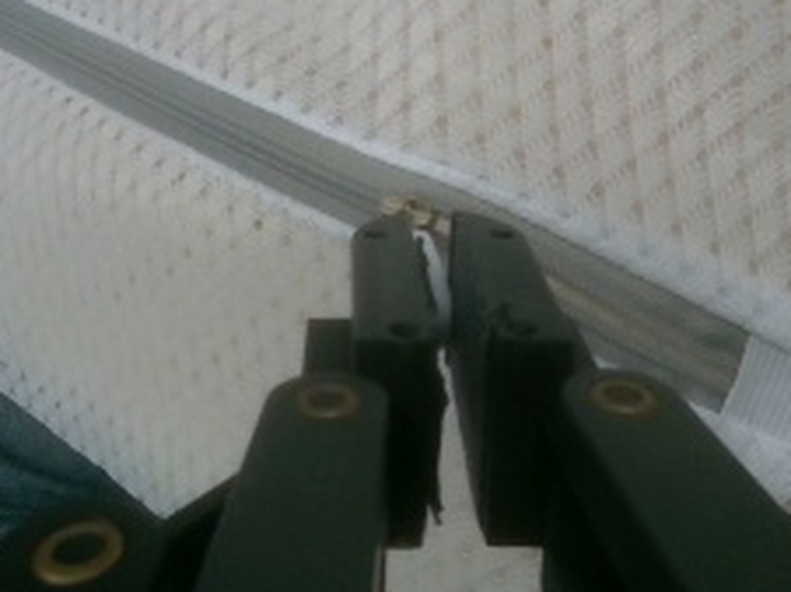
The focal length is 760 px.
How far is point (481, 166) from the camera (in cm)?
16.7
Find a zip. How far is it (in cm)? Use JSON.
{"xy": [656, 334], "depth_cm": 14.4}
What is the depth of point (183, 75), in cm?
20.3
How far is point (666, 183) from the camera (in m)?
0.15
